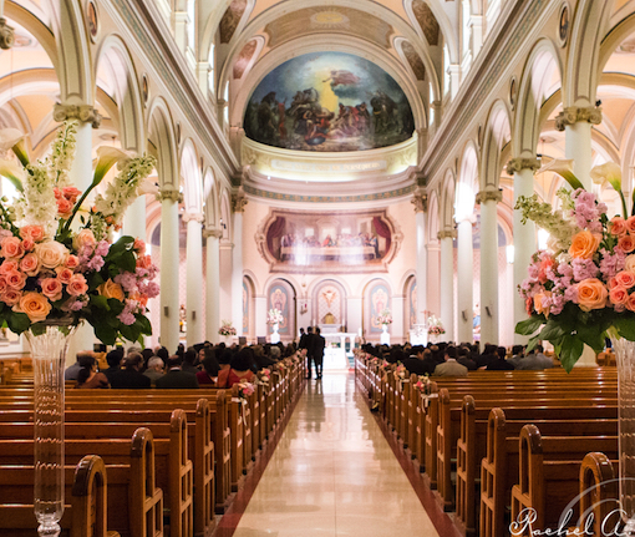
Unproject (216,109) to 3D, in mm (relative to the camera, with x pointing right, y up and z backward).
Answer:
(-3328, 5237, -24275)

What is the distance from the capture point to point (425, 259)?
27715mm

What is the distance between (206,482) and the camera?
582cm

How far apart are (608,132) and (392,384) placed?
14.5 metres

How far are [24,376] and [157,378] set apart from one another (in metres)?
3.40

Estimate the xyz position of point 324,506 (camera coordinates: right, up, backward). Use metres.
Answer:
(0.06, -2.06, -6.54)

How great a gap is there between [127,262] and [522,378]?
23.8 feet

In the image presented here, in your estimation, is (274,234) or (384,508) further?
(274,234)

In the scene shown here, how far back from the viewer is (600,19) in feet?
35.2

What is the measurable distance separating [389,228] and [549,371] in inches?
795

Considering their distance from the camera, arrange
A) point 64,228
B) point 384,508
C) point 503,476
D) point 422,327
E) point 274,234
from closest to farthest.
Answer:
point 64,228 → point 503,476 → point 384,508 → point 422,327 → point 274,234

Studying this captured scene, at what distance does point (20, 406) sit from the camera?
19.6ft

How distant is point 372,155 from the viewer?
1224 inches

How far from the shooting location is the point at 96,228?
3.04m

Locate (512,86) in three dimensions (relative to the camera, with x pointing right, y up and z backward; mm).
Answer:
(3941, 3676, -14789)

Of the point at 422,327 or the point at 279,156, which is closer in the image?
the point at 422,327

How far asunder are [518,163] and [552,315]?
12.2 meters

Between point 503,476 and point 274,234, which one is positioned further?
point 274,234

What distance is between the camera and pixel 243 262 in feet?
99.5

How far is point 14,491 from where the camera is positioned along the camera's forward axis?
3848mm

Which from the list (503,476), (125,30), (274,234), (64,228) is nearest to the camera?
(64,228)

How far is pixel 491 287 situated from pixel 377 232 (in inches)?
528

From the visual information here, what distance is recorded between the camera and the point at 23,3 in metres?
13.3
